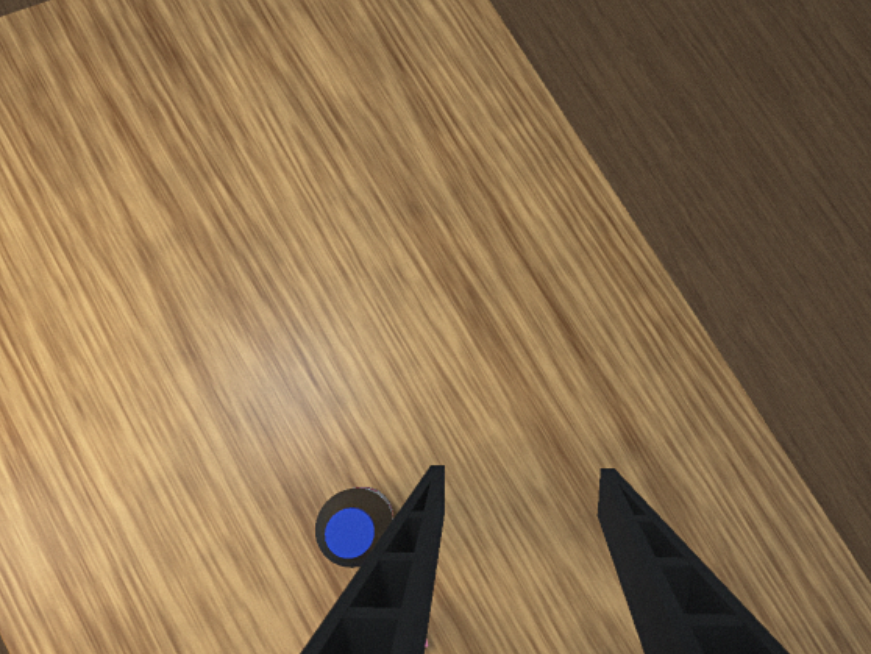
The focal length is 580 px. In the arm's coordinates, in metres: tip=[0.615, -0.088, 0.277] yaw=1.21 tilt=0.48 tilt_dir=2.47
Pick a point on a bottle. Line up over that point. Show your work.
Bottle: pixel (351, 525)
Spot straight below the gripper: (434, 483)
Error right in the picture: about -0.061 m
Error up in the picture: about -0.025 m
Picture right, in the arm's axes = (cos(yaw), sin(yaw)) = (cos(1.21), sin(1.21)) = (0.353, 0.936)
Picture up, in the arm's axes = (-sin(yaw), cos(yaw)) = (-0.936, 0.353)
Move = error right * picture right + error up * picture up = -0.061 * (0.353, 0.936) + (-0.025) * (-0.936, 0.353) = (0.002, -0.066) m
Target = tip + move = (0.615, -0.088) + (0.002, -0.066) = (0.617, -0.154) m
Length of the move = sqrt(0.002^2 + (-0.066)^2) = 0.066 m
Lined up to begin with (within 0.02 m)? 0.066 >= 0.02, so no
